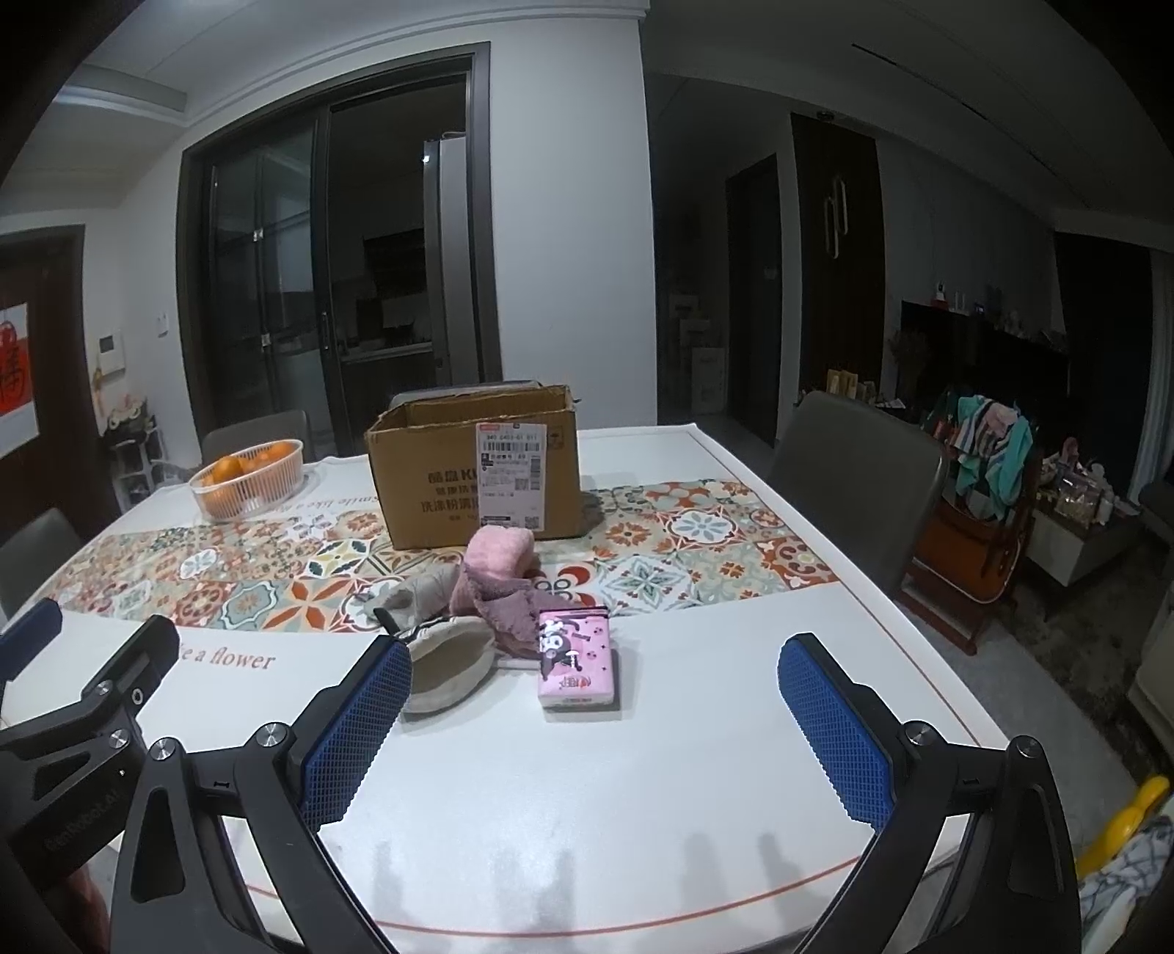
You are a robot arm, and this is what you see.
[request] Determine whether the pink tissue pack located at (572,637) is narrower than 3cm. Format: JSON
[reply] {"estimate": false}
